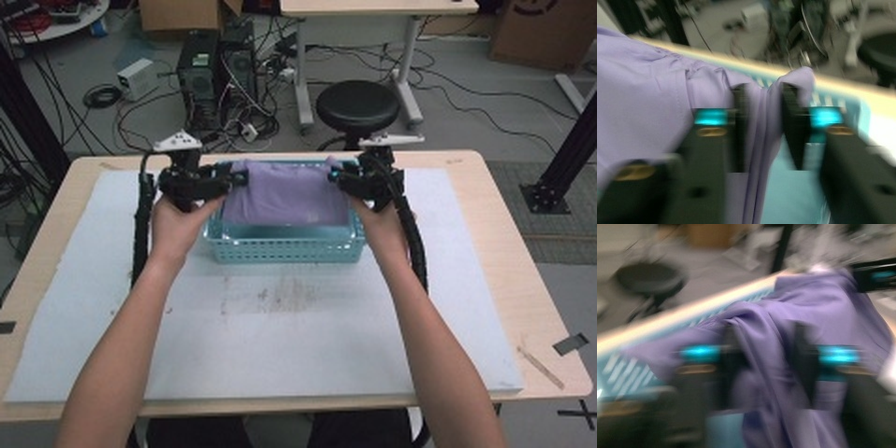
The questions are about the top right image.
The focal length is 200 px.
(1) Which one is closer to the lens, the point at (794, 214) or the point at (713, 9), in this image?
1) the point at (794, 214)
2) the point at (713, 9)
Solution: 1
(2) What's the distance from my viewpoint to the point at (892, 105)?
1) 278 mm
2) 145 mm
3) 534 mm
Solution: 1
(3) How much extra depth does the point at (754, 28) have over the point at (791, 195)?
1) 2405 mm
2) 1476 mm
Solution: 2
